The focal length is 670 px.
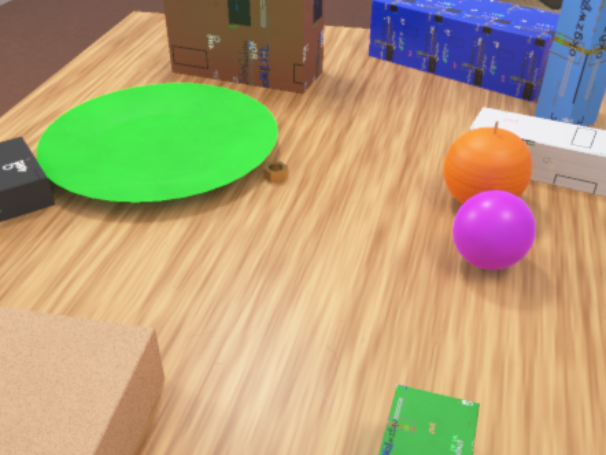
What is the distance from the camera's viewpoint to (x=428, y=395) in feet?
1.18

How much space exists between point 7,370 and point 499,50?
0.57 metres

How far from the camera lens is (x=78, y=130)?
2.158ft

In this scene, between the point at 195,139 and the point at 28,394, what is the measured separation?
35.9 cm

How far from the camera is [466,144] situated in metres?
0.54

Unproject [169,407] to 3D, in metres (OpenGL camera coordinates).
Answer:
(-0.081, -0.110, -0.397)

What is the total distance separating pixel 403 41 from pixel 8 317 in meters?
0.55

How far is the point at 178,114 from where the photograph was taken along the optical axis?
69.8 centimetres

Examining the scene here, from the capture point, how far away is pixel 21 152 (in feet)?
1.93

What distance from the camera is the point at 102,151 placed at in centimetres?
63.8

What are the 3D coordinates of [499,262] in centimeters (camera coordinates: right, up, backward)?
(13.7, -2.5, -47.8)

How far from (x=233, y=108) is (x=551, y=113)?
1.018ft

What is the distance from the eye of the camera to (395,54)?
0.80 metres

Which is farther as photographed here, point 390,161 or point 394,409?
point 390,161

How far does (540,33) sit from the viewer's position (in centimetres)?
69.7
